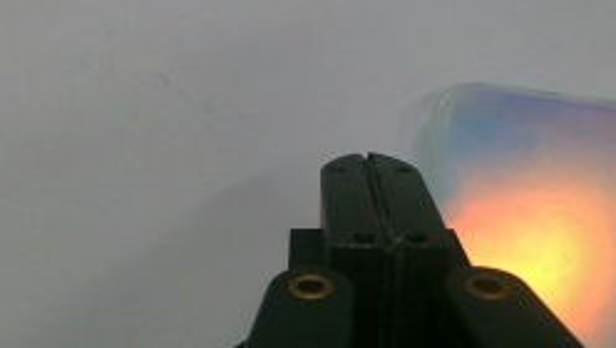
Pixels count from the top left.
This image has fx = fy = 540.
The range offset of point x=108, y=6 beyond point x=152, y=311 is 5.0 cm.
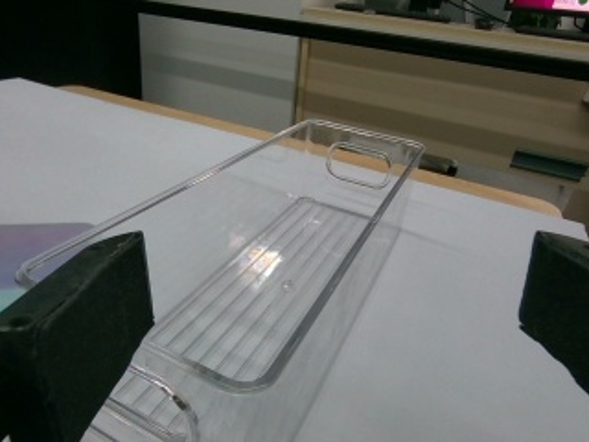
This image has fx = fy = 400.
The range offset of point x=289, y=93 beyond point x=505, y=104 is 28.9 cm.
